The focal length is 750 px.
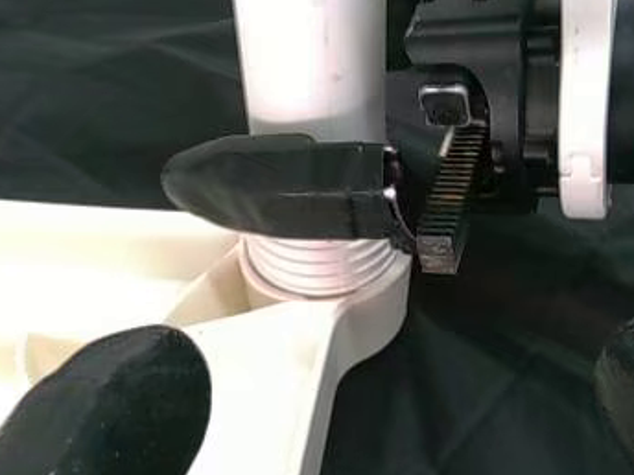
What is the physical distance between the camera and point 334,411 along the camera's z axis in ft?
0.738

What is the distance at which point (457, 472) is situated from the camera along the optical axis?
0.676 feet

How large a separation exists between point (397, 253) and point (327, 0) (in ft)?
0.254

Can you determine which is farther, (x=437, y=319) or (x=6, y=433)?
(x=437, y=319)

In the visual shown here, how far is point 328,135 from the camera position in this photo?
193 millimetres

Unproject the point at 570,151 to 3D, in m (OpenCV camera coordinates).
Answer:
(0.056, -0.019, 0.167)

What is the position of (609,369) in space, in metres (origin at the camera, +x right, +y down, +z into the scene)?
(0.038, 0.017, 0.096)

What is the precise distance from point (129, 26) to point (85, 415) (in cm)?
32.3

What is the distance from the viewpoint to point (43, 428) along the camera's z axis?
6.8 cm

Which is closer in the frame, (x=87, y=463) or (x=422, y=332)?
(x=87, y=463)

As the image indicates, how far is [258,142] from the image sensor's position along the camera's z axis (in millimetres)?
189

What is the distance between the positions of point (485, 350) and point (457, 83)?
96mm

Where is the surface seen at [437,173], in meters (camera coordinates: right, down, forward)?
(0.029, -0.015, 0.183)

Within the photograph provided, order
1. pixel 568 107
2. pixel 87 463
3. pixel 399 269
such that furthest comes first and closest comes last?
pixel 399 269, pixel 568 107, pixel 87 463

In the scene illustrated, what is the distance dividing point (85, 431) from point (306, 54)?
0.133 m

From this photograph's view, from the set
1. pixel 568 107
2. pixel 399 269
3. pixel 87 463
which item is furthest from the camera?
pixel 399 269

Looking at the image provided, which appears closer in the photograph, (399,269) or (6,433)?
(6,433)

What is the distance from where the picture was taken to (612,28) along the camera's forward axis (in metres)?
0.158

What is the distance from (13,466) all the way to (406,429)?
0.167 metres

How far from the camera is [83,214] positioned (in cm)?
23.9

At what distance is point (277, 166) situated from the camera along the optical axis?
7.26 inches

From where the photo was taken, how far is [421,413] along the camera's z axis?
222mm
